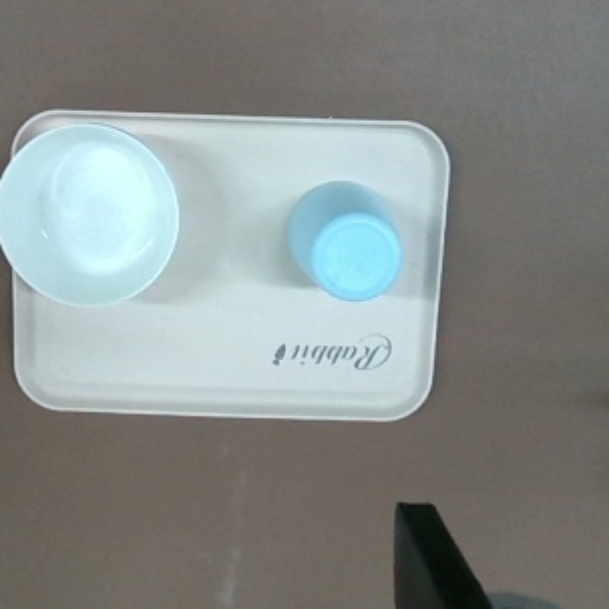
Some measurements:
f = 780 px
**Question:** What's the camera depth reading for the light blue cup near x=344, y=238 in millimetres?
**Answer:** I'd say 471 mm.

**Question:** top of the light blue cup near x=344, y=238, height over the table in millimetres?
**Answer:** Its top is 91 mm up.

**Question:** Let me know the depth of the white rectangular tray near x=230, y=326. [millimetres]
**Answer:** It's about 575 mm away.

